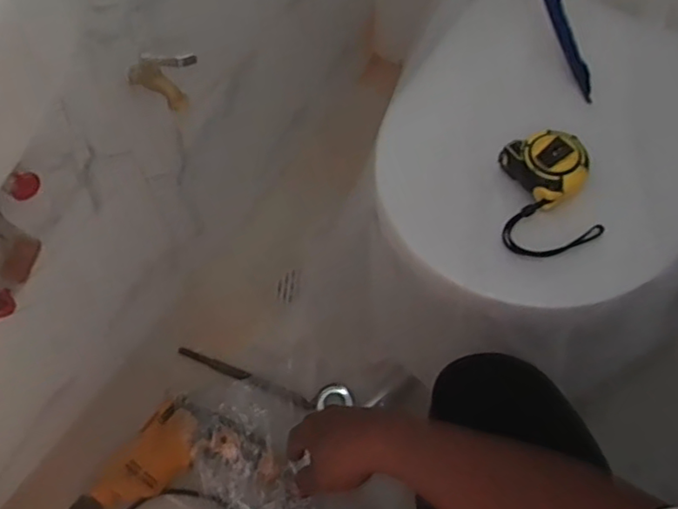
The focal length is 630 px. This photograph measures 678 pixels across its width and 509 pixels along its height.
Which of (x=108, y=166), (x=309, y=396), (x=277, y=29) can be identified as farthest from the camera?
(x=277, y=29)

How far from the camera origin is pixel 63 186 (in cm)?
73.5

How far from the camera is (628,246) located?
0.599 meters

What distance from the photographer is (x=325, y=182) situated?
1.210 metres

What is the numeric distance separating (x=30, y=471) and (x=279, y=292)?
447 millimetres

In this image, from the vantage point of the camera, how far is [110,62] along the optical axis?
718 mm

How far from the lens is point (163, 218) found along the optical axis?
3.143 feet

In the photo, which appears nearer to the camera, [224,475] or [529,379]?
[529,379]

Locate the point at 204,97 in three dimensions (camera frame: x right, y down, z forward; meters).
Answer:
(-0.202, -0.235, 0.951)

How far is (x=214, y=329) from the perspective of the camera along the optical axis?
103.5 centimetres

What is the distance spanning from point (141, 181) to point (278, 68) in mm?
372

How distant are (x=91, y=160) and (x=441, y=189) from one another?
41.9 cm

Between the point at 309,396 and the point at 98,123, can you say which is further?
the point at 309,396

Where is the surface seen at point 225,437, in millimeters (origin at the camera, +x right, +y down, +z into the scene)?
(-161, 261, 907)

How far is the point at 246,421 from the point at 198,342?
0.178 metres

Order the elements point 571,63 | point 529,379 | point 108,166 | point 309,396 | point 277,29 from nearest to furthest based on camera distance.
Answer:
point 529,379
point 571,63
point 108,166
point 309,396
point 277,29

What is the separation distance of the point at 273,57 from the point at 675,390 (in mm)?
828

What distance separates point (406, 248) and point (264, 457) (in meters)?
0.448

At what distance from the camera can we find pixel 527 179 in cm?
61.9

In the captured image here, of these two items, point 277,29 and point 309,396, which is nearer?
point 309,396

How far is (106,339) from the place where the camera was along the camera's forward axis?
0.966m

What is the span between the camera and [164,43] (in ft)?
2.479

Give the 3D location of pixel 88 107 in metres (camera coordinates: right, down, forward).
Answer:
(-0.281, -0.165, 0.719)
